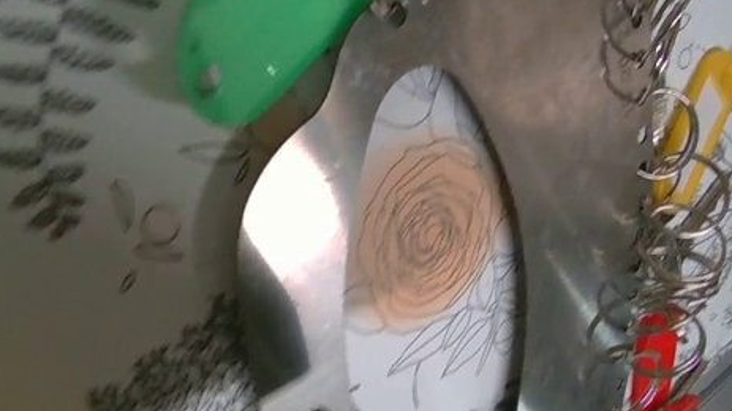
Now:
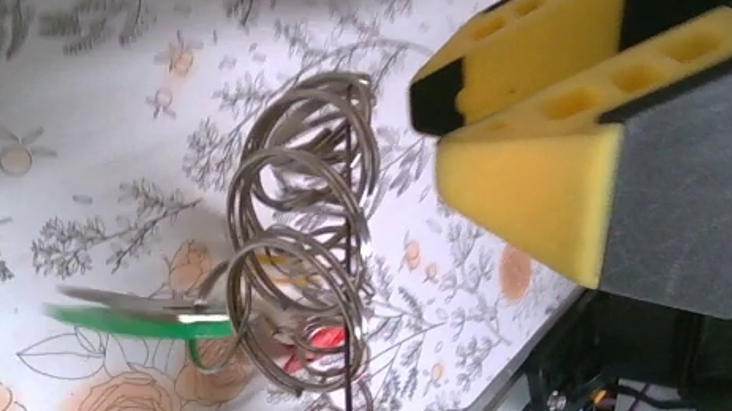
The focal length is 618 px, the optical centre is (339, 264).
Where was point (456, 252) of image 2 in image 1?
out of view
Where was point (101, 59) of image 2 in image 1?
out of view
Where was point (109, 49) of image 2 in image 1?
out of view
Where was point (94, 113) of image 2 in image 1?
out of view
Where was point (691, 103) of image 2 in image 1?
out of view
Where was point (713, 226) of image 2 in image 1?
out of view
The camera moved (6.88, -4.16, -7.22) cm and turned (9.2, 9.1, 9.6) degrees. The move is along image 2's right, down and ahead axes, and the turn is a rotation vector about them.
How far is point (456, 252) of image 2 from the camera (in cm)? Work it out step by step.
Match in image 1: out of view, so can't triangulate
Estimated depth: about 33.3 cm
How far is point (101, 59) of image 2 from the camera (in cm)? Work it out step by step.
Match in image 1: out of view, so can't triangulate
Estimated depth: about 18.6 cm
